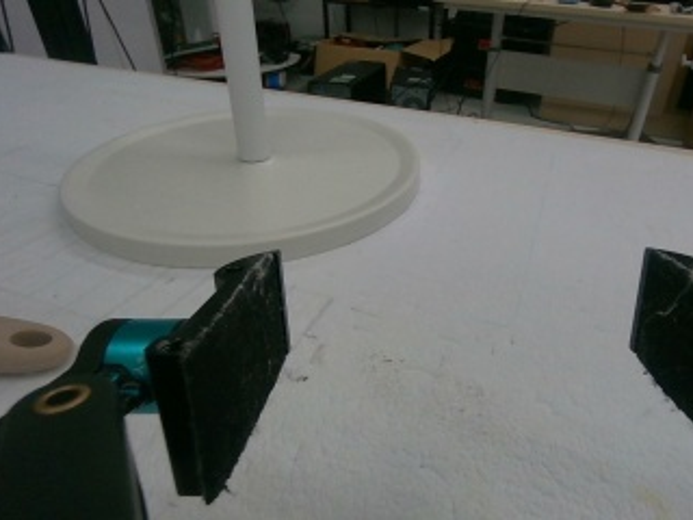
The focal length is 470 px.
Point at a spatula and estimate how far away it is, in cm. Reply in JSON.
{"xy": [5, 345], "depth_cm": 15.5}
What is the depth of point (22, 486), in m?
0.041
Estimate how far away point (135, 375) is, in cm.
6.1
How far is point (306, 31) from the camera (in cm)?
335.6
